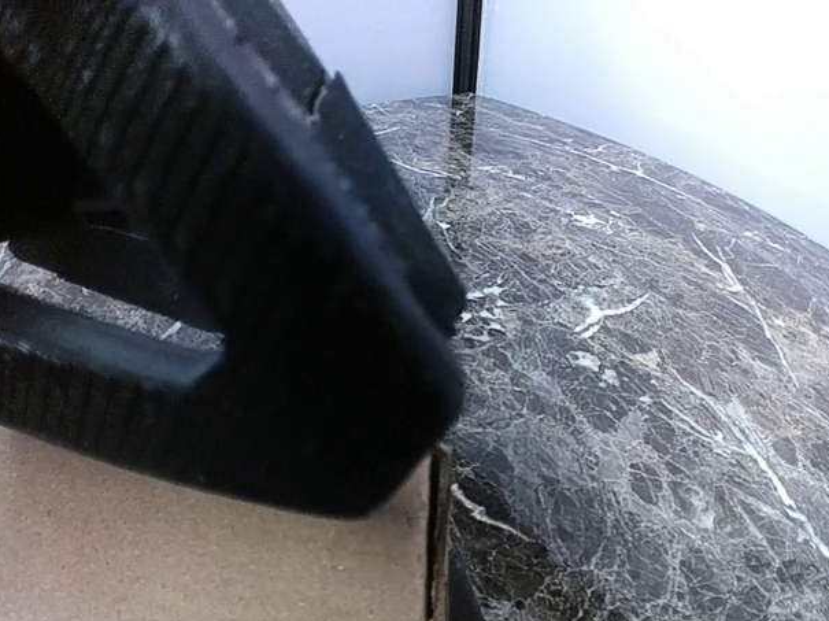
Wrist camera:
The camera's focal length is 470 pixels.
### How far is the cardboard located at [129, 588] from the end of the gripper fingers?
0.067 metres

